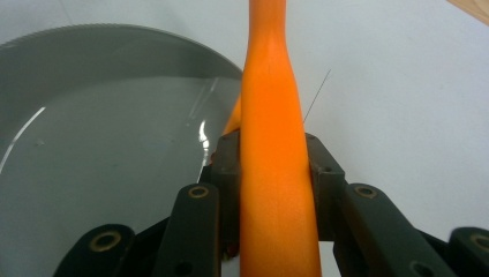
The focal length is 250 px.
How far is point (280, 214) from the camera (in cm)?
7.3
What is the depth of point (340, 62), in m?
0.19
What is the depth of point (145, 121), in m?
0.16
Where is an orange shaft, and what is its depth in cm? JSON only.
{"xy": [279, 229], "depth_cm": 7.1}
